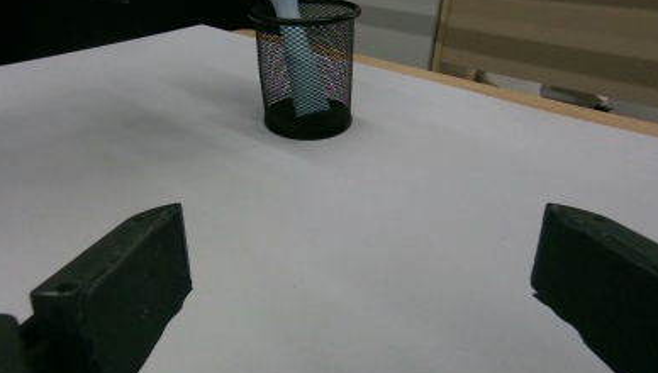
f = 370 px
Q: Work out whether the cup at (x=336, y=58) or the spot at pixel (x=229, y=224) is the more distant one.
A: the cup at (x=336, y=58)
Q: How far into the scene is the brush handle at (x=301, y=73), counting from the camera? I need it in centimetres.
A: about 29.0 cm
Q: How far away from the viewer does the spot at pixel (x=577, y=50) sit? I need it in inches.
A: about 47.1 in
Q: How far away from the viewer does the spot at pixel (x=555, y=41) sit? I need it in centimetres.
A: about 122.4 cm
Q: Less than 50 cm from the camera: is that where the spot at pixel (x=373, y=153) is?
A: yes
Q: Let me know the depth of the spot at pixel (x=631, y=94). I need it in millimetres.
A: about 1167 mm
